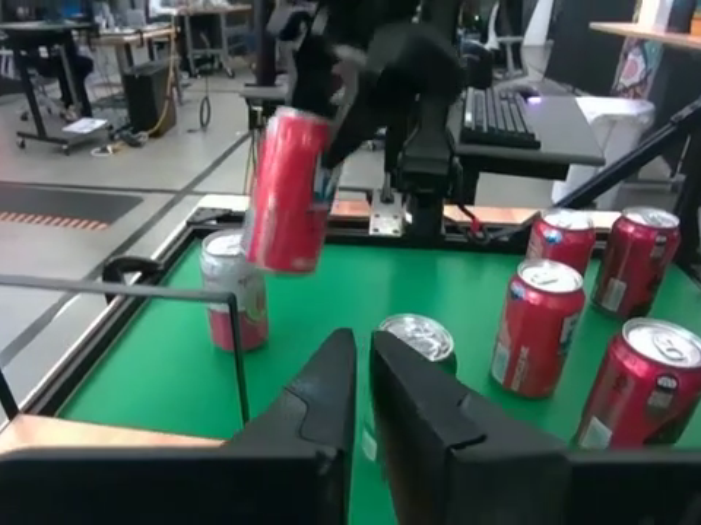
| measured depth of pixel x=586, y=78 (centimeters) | 466 |
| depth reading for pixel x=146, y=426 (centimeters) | 42 |
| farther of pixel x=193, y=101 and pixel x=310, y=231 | pixel x=193, y=101 |
